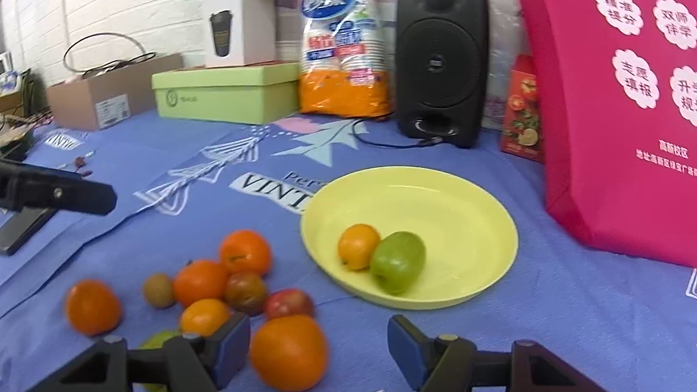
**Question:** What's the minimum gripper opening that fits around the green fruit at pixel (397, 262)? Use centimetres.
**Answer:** 3.5

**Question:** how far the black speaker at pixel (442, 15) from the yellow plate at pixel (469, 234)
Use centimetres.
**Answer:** 27.9

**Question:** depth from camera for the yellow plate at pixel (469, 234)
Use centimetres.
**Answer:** 29.9

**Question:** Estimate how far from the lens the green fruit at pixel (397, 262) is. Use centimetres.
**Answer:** 23.8

